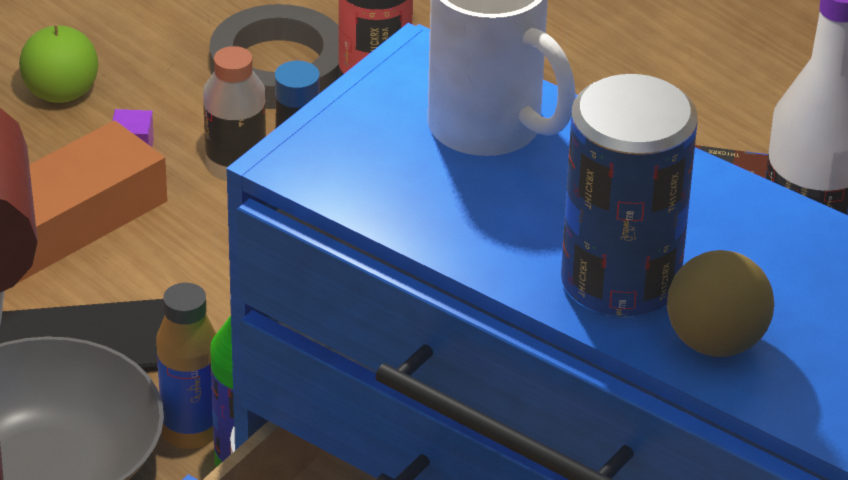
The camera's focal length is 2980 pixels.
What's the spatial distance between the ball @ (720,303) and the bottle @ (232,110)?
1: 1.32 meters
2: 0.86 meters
2

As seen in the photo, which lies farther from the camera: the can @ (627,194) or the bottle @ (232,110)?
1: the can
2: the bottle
2

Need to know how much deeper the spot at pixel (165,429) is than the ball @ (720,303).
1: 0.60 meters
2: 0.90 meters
1

